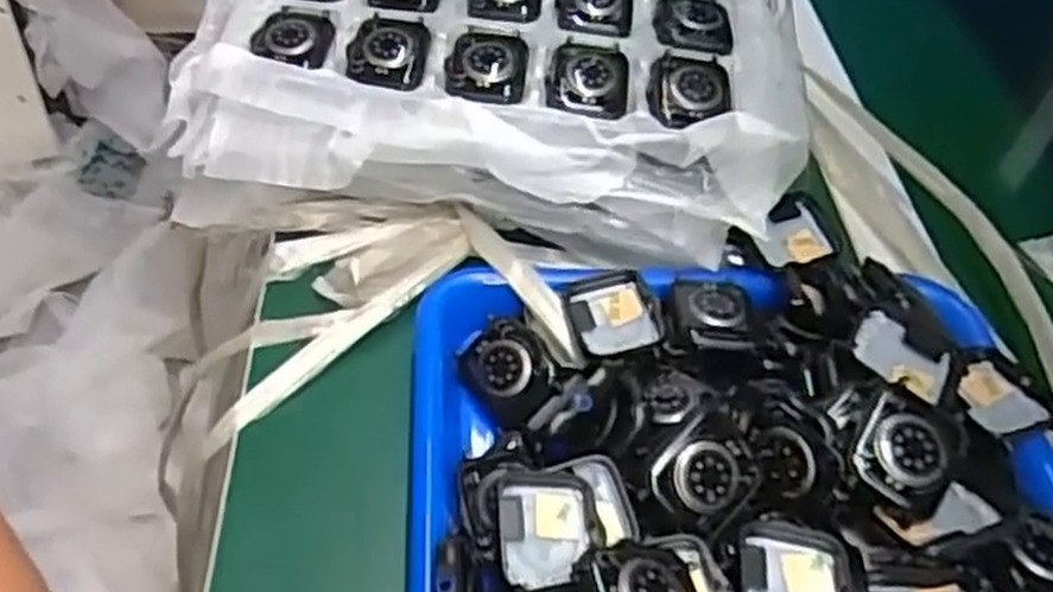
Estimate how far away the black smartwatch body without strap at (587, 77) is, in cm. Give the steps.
Edges: (546, 81), (627, 81)
True span ≈ 3.9 cm
Span in pixels = 627 - 546 = 81 px
Focal length ≈ 930 px
Depth = focal length × true span / span in pixels = 930 × 3.9 / 81 = 44.8 cm
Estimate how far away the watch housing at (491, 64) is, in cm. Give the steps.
Edges: (445, 68), (527, 68)
True span ≈ 4.0 cm
Span in pixels = 527 - 445 = 82 px
Depth = focal length × true span / span in pixels = 930 × 4.0 / 82 = 45.4 cm
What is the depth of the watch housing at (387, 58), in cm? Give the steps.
Edges: (346, 54), (427, 54)
True span ≈ 4.0 cm
Span in pixels = 427 - 346 = 81 px
Depth = focal length × true span / span in pixels = 930 × 4.0 / 81 = 45.9 cm
